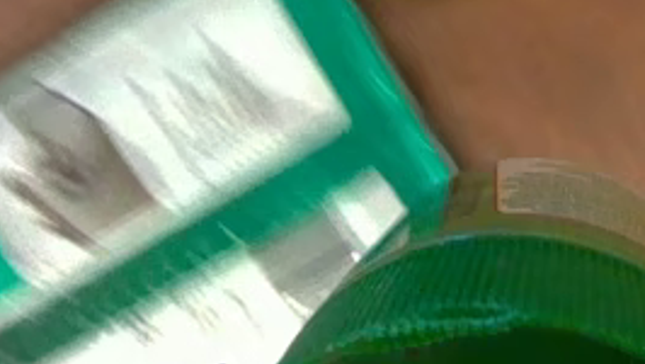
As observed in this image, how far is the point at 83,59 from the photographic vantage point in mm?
249

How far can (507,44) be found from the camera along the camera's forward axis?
24.5 cm

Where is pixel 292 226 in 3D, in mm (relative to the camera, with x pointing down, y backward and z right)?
(14, -250, -8)

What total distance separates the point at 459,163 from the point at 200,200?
3.20 inches

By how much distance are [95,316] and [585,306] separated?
217 mm

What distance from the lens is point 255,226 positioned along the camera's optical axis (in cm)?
25.1

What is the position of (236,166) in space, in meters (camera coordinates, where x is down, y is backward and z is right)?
(-0.005, -0.248, -0.025)

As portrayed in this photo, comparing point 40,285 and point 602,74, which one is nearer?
point 602,74

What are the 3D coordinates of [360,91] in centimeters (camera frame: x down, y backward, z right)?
(-2.7, -24.0, 1.2)

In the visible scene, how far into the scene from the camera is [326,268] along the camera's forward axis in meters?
0.252

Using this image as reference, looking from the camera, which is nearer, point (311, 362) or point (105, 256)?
point (311, 362)

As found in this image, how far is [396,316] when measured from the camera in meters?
0.075

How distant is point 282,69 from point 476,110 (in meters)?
0.063

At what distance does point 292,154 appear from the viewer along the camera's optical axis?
24.5 cm

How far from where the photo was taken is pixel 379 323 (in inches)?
2.94

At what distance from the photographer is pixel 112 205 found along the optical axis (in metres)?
0.256

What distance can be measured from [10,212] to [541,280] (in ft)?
0.709

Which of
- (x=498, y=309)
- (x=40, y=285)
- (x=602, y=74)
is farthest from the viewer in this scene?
(x=40, y=285)

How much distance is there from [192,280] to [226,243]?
0.63 inches

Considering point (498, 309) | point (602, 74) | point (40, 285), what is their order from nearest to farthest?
point (498, 309) < point (602, 74) < point (40, 285)

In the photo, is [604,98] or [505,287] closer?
[505,287]

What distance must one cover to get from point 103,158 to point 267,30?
63 mm

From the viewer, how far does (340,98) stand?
0.241m
